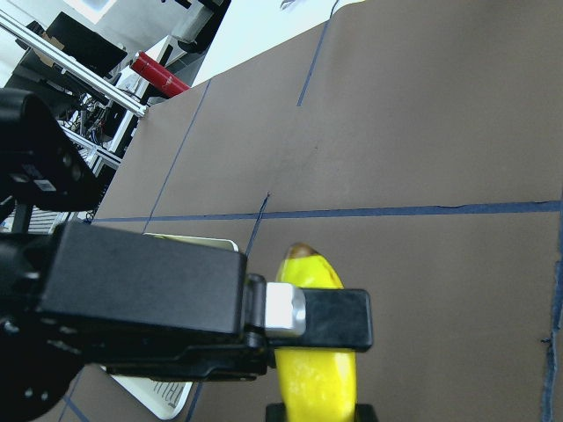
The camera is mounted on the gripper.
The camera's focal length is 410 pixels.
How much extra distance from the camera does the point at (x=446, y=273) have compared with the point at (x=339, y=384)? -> approximately 24.2 centimeters
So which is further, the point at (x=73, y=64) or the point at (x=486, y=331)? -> the point at (x=73, y=64)
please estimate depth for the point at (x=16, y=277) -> approximately 13.7 centimeters
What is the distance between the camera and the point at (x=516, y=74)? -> approximately 41.9 centimeters
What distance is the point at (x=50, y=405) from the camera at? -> approximately 16.9 centimeters
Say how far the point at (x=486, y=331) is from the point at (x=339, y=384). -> approximately 24.9 centimeters
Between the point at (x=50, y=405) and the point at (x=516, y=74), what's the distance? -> approximately 47.6 centimeters
